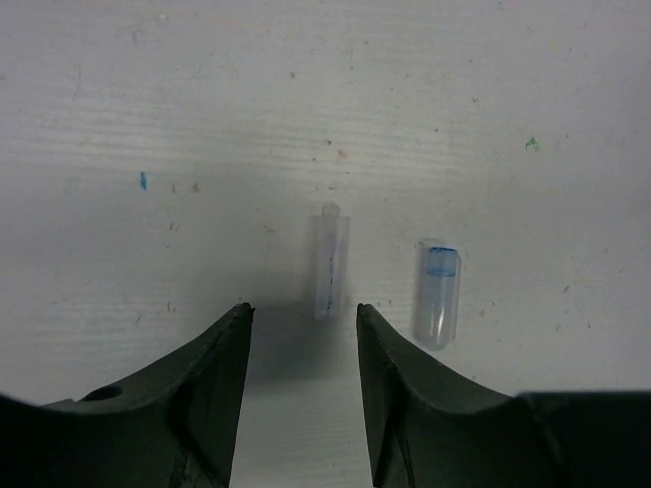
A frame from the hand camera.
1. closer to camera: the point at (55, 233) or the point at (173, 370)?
point at (173, 370)
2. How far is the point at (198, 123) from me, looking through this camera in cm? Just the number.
14.2
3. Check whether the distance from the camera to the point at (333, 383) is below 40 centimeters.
yes
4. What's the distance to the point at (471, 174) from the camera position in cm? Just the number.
16.6
